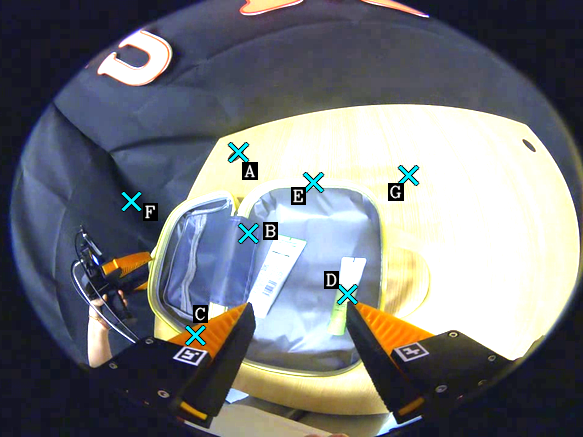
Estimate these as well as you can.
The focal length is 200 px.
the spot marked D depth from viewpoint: 9.1 inches
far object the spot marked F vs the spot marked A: the spot marked F
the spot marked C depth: 3.5 inches
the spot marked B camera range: 12.0 inches
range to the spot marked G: 11.5 inches
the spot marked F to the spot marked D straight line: 32.6 inches
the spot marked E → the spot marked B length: 5.3 inches
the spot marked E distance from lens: 10.7 inches
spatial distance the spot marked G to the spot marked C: 14.7 inches
